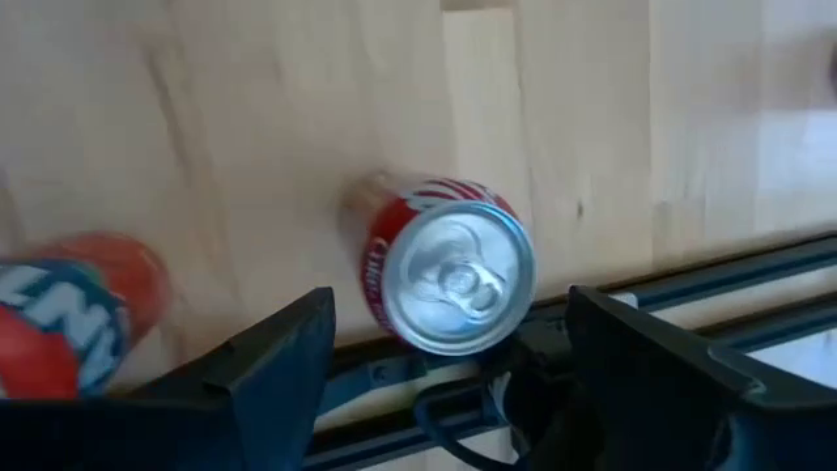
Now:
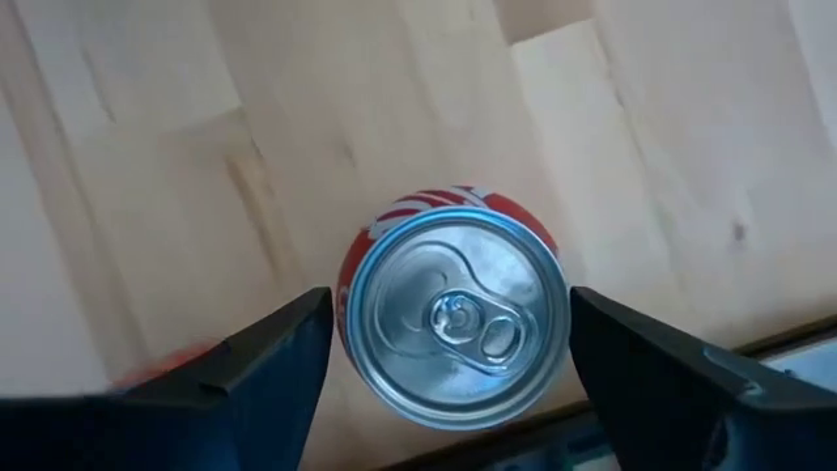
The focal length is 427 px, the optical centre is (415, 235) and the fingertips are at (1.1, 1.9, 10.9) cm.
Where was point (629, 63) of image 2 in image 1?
[533, 57]
